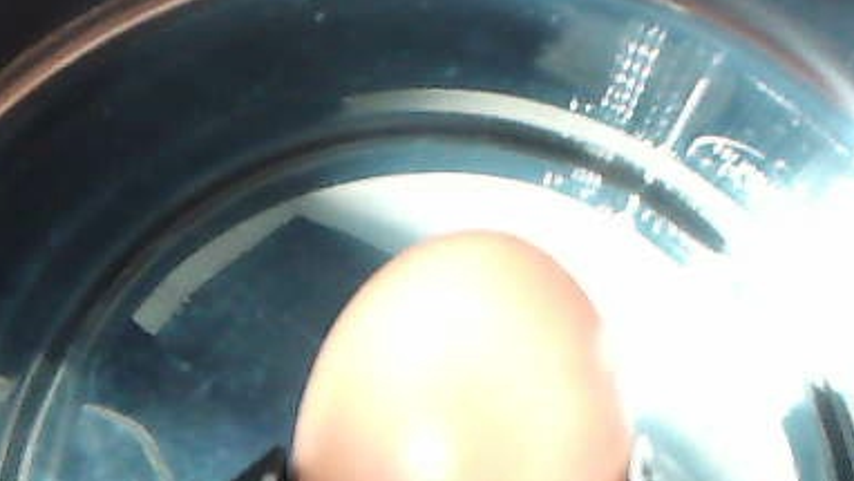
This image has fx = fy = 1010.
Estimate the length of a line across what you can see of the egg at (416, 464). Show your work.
Physical size ≈ 3.9 cm
Edge pixels: (295, 457), (625, 476)
Size in pixels = √((625 - 295)² + (476 - 457)²) = 331 px
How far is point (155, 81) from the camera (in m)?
0.168
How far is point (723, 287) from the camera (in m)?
0.182
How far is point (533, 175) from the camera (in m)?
0.188
